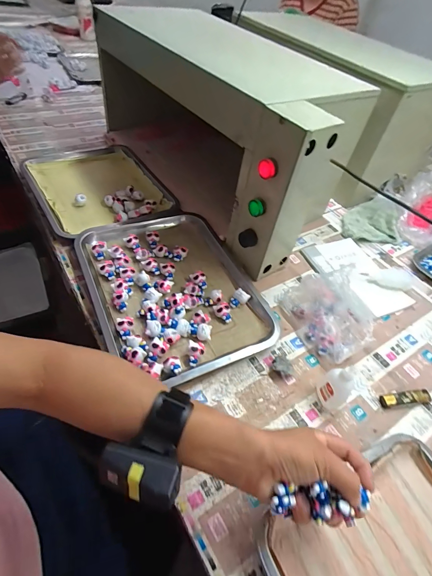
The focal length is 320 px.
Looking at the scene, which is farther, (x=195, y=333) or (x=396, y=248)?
(x=396, y=248)

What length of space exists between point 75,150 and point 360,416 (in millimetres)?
885

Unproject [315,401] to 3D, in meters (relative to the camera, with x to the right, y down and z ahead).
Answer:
(0.144, 0.164, 0.466)

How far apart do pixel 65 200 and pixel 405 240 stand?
773 millimetres

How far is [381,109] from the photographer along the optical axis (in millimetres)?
688

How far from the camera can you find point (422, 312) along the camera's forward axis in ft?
1.987

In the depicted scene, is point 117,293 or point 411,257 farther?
point 411,257

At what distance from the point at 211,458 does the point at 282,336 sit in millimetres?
276

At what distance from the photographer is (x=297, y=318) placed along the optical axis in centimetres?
54.7

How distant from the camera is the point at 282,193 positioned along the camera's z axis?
1.603ft

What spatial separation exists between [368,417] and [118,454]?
357 millimetres

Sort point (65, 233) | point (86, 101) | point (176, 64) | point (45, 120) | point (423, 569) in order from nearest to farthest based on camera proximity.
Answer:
point (423, 569) < point (65, 233) < point (176, 64) < point (45, 120) < point (86, 101)

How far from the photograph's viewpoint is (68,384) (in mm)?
289

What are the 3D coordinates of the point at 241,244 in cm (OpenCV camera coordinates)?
(4.5, -7.5, 56.2)

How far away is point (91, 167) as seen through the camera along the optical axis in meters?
0.803

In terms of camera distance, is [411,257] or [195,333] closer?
[195,333]

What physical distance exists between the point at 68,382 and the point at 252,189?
39.8 centimetres

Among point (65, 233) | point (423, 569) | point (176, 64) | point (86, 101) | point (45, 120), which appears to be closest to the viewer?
point (423, 569)

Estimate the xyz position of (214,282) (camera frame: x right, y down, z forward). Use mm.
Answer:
(-2, -9, 588)

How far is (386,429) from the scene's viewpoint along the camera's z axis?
452 millimetres

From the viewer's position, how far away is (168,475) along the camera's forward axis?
26.2 cm

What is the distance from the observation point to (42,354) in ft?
0.980

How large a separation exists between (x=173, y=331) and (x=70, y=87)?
3.818 feet
